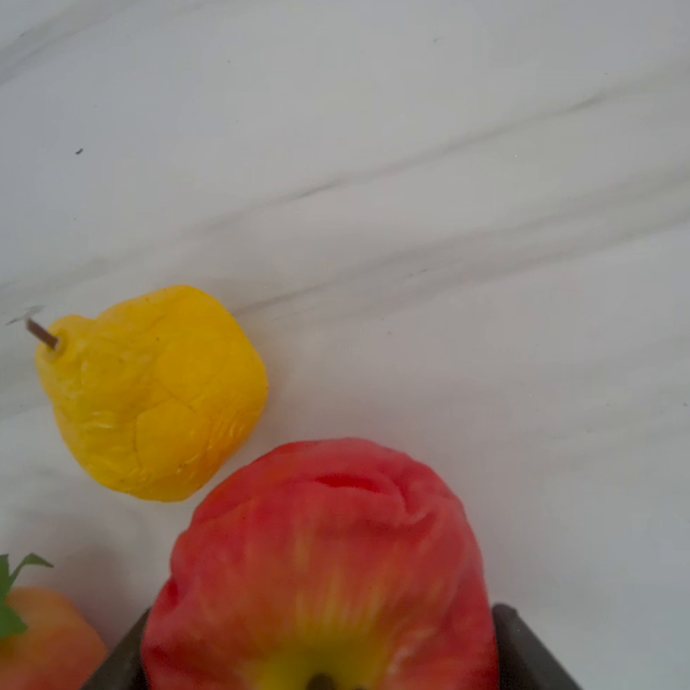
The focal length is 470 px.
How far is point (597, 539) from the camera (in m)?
0.13
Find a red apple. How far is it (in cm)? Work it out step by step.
Location: (321, 641)
Opposite edges: (149, 618), (491, 618)
Apparent size = 491 - 149 = 342 px
Real size ≈ 5.4 cm
Distance = focal length * real size / apparent size = 470 * 5.4 / 342 = 7.4 cm
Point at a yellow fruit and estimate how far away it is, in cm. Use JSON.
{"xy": [153, 375], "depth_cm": 11.1}
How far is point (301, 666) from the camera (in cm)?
6.8
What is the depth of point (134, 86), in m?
0.18
